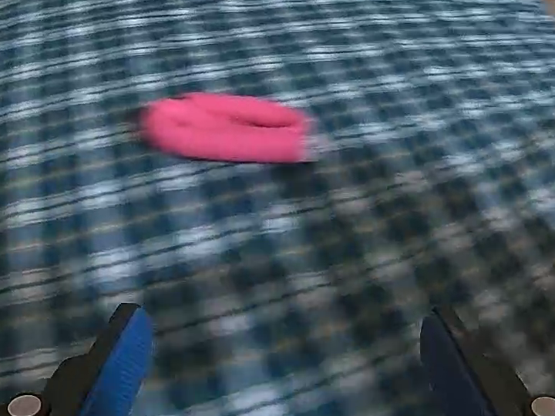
What's the distance to the pink roller located at (x=210, y=127) from the camera position, in cm? Digits only.
22.9

How long is the pink roller located at (x=210, y=127) at its longest point, in cm? Digits only.
8.1

